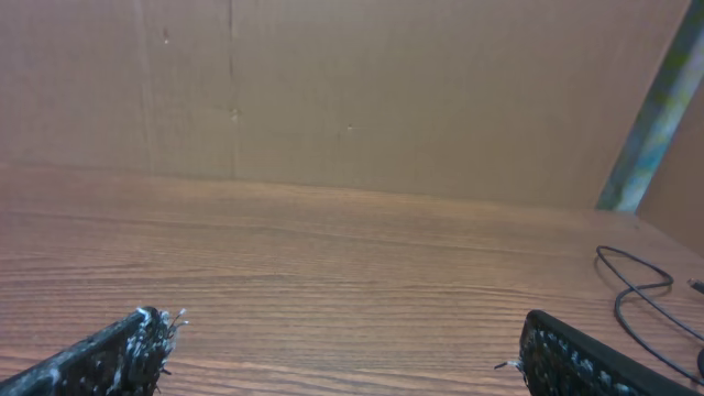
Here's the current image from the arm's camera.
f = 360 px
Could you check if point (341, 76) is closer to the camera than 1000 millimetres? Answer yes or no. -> Yes
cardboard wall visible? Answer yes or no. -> Yes
